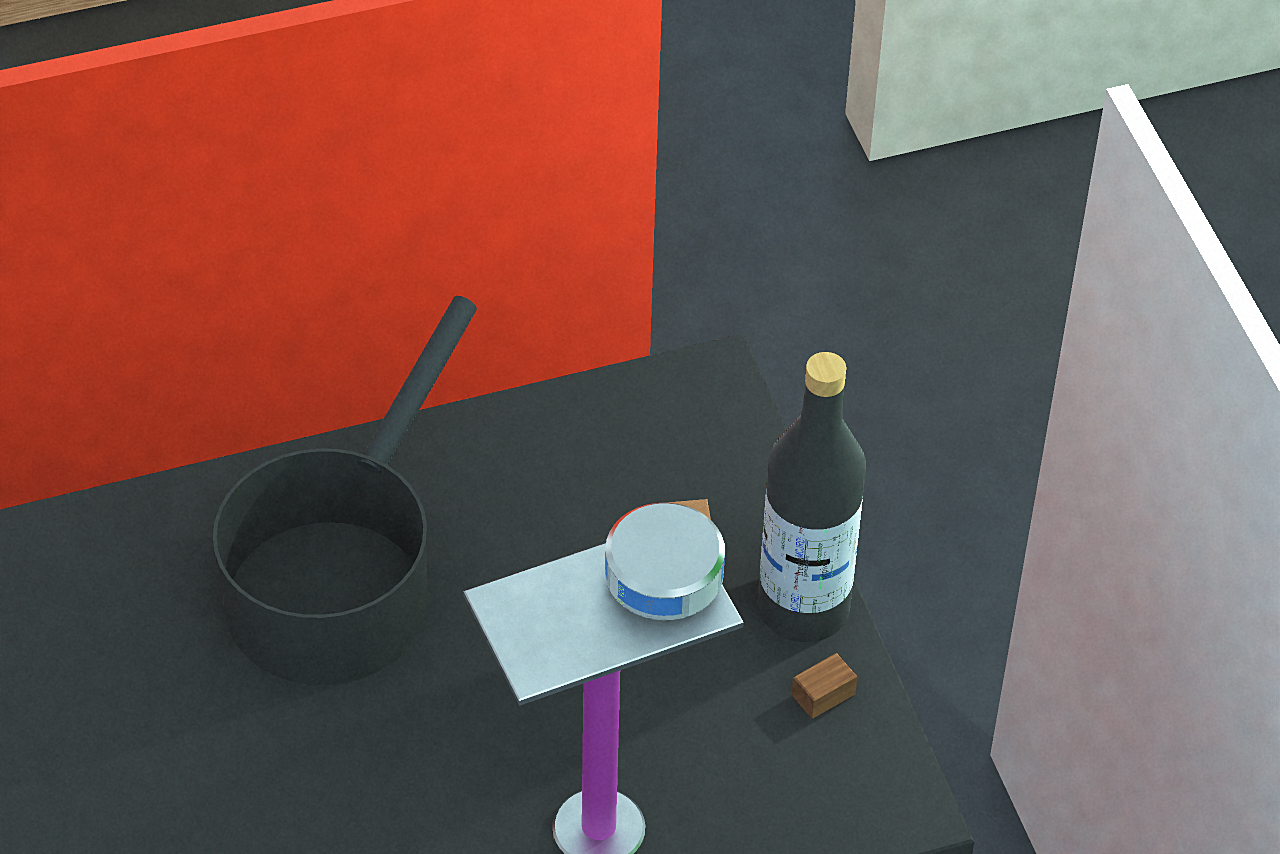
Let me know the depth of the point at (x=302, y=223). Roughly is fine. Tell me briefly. 3.2 m from the camera.
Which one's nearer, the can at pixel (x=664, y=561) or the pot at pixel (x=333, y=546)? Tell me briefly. Closer: the can
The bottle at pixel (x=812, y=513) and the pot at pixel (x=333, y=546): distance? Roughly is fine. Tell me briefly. Just about 0.4 m.
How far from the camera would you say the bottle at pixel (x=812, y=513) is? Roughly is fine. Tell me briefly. It's roughly 2.7 m from the lens.
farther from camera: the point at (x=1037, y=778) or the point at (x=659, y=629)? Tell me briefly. The point at (x=1037, y=778) sits farther back.
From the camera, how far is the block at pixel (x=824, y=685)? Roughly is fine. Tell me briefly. I'd say 2.8 m.
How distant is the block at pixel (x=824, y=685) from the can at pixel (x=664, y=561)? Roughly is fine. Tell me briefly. Around 0.3 m, point to point.
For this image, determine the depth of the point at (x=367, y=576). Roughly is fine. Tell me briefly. Its depth is about 2.9 m.
